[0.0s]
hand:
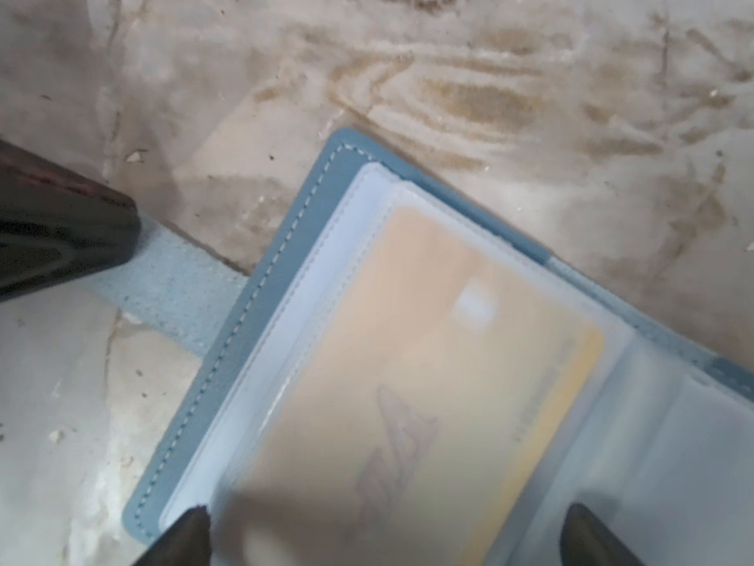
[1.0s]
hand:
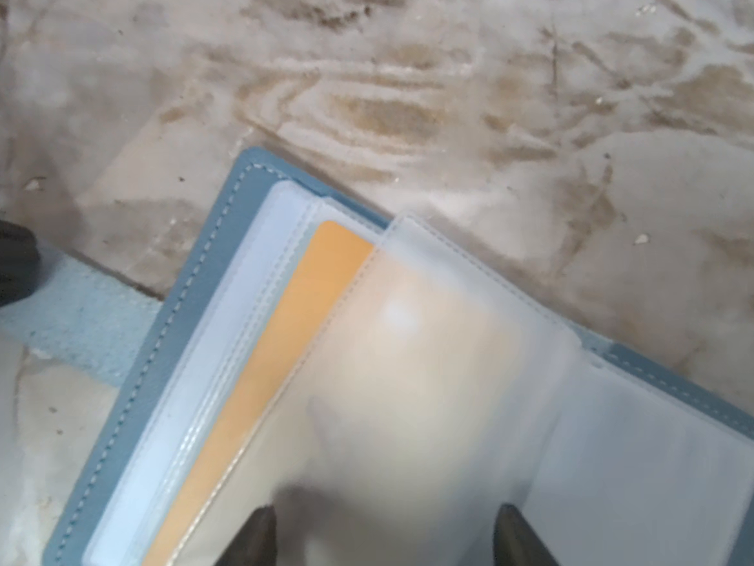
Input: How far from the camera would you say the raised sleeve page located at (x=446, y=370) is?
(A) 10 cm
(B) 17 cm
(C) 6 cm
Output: (A)
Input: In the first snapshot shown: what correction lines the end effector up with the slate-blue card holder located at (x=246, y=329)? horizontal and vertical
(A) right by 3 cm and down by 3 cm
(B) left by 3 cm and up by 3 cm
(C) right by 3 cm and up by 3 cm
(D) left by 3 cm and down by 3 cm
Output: (B)
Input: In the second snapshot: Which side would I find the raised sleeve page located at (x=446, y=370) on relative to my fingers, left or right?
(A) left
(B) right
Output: (B)
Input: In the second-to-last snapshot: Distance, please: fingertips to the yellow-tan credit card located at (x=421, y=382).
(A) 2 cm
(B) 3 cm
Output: (B)
